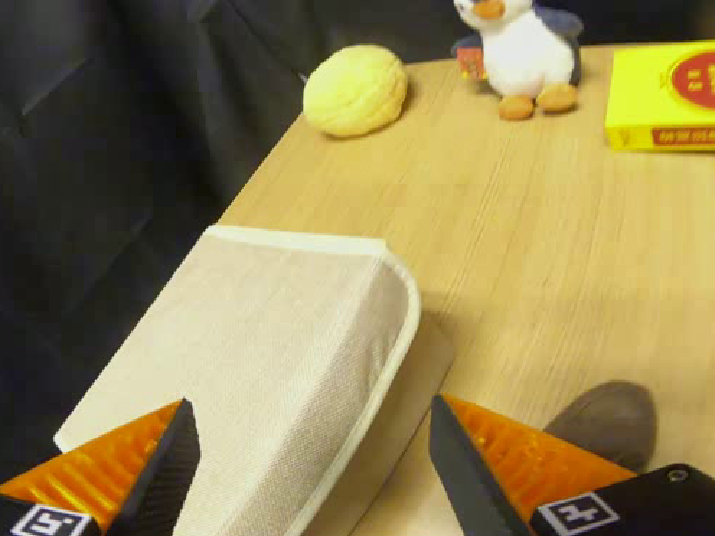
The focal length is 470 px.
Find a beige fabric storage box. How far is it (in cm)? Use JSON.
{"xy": [263, 376], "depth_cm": 25.4}
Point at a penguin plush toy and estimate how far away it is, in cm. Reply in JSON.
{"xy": [519, 41], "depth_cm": 51.5}
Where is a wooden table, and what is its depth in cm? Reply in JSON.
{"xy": [666, 268], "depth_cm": 32.2}
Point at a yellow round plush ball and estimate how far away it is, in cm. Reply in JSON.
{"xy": [355, 91], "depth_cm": 65.1}
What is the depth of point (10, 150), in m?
0.809
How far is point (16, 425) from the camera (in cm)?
78.7
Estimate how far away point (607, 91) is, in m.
0.501
